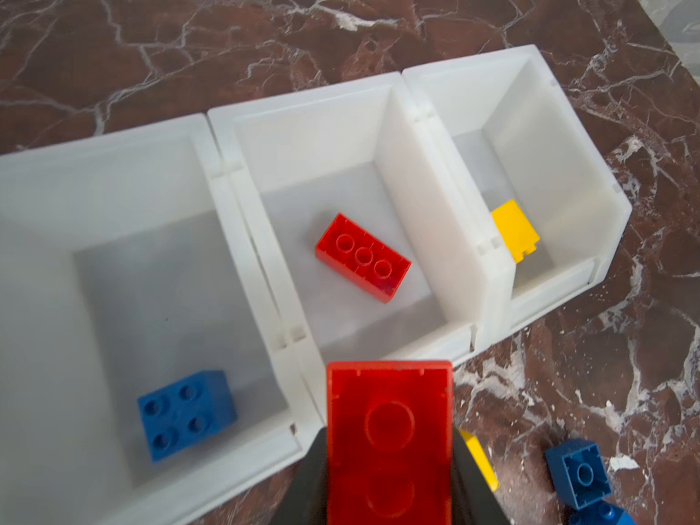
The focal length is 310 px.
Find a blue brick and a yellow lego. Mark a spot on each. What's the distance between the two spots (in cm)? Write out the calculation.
Blue brick: pixel (188, 411), depth: about 16.0 cm
Yellow lego: pixel (521, 239), depth: about 24.3 cm
Offset across the image: about 22.8 cm
Depth offset = 24.3 - 16.0 = 8.3 cm
Straight-line distance = sqrt(offset across the image^2 + depth offset^2) = sqrt(22.8^2 + 8.3^2) = 24.3 cm
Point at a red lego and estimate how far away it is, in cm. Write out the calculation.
Position in the image: (388, 399)
Edges: (327, 452), (451, 452)
Apparent size = 451 - 327 = 124 px
True size: about 3.1 cm
Distance from the camera = focal length * true size / apparent size = 310 * 3.1 / 124 = 7.8 cm
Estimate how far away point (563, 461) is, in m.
0.217
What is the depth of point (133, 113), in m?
0.238
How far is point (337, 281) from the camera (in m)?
0.235
